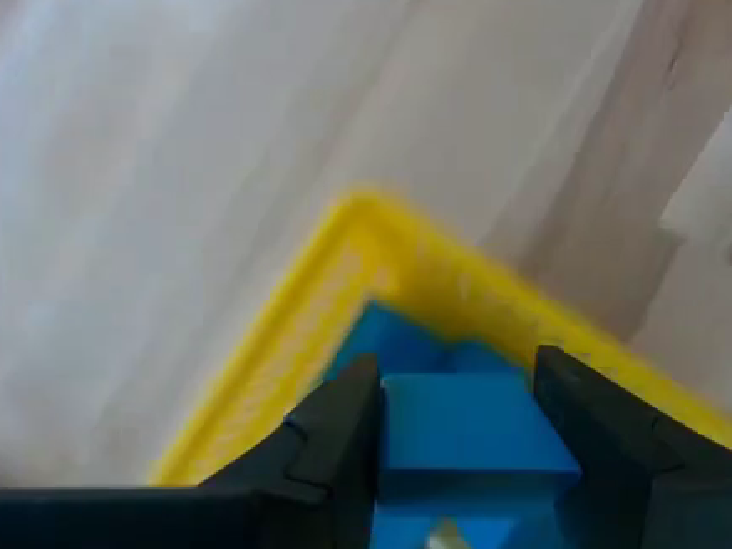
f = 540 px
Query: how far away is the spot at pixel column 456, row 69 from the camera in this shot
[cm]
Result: around 19.3 centimeters
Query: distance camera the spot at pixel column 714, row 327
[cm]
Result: around 16.1 centimeters
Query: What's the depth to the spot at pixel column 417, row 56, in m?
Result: around 0.197 meters
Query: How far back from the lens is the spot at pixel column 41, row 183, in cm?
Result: around 23.8 centimeters
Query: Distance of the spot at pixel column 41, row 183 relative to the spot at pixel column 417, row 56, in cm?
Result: around 16.5 centimeters
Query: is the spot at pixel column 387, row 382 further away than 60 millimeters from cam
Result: yes
